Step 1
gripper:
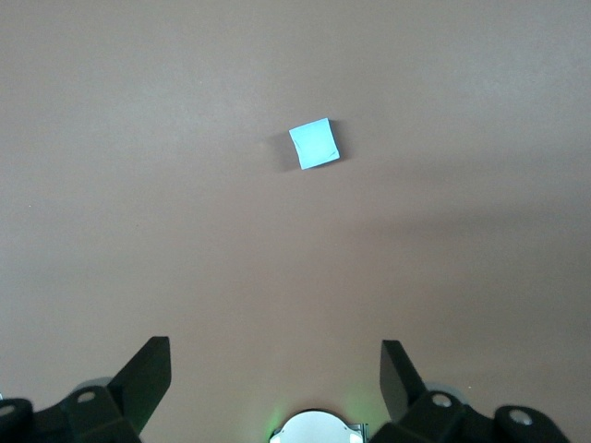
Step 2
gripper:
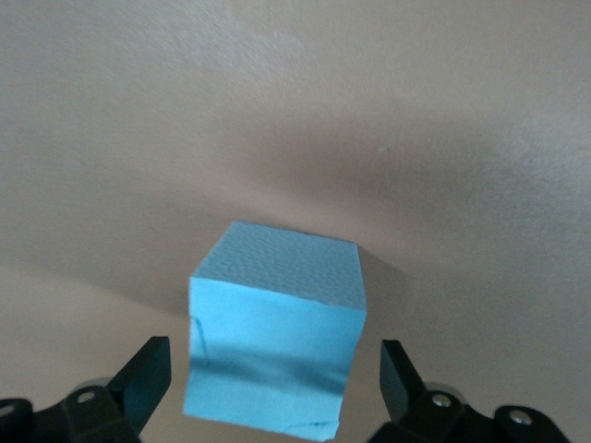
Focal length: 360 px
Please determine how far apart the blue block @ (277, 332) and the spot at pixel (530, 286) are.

I'd say 119 millimeters.

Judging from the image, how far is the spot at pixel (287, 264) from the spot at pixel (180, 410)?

Looks like 127 millimeters.

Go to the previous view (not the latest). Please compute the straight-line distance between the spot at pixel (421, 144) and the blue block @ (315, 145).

About 172 millimeters, straight-line.

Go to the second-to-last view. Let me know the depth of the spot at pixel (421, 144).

The camera is 576 millimeters from the spot at pixel (421, 144).

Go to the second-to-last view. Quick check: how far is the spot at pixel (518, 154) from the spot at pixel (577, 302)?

Looks like 284 millimeters.

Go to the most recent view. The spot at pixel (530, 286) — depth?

About 161 millimeters.

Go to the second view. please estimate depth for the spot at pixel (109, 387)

Roughly 115 millimeters.

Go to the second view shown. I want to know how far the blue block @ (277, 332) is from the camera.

123 millimeters, roughly.

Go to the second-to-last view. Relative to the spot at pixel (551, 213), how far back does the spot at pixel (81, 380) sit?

My estimate is 124 millimeters.

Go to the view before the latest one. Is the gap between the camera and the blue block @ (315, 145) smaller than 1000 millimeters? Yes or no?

Yes

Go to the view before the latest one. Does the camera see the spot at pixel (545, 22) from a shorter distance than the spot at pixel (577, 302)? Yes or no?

Yes

